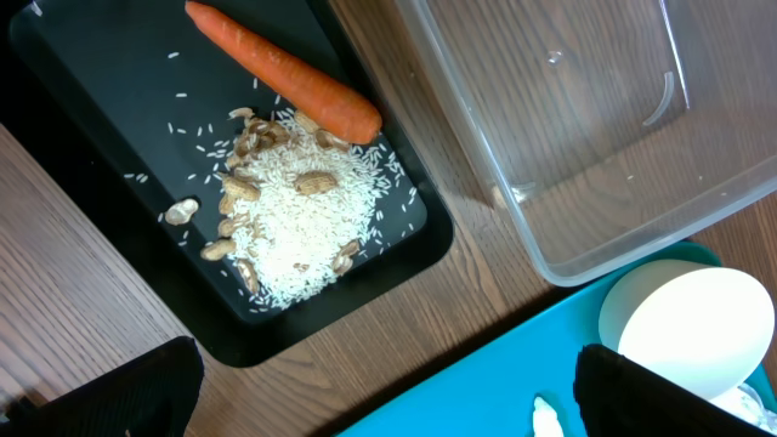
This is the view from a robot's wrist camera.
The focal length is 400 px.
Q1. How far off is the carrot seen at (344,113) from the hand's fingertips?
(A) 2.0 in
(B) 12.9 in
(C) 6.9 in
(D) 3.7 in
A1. (C) 6.9 in

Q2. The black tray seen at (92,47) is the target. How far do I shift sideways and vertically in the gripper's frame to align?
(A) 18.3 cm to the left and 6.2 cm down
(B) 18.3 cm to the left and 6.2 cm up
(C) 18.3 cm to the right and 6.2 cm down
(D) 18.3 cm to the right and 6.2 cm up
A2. (B) 18.3 cm to the left and 6.2 cm up

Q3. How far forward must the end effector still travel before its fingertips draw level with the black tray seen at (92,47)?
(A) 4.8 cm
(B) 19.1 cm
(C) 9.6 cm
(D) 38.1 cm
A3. (B) 19.1 cm

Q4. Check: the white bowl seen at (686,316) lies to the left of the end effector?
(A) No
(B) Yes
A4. (A) No

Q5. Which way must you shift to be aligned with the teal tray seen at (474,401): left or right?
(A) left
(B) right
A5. (B) right

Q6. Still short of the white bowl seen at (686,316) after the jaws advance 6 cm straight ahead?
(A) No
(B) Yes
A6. (B) Yes

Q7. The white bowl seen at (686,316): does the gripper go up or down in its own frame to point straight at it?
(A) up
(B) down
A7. (B) down

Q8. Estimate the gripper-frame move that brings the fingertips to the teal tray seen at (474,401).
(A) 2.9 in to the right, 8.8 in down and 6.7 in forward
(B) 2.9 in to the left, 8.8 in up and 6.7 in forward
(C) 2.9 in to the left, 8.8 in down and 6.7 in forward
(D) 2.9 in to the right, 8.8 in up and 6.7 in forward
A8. (A) 2.9 in to the right, 8.8 in down and 6.7 in forward

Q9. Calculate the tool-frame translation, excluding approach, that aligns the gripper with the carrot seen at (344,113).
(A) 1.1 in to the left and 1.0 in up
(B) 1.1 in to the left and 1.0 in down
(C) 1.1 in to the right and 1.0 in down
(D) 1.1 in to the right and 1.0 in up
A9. (A) 1.1 in to the left and 1.0 in up

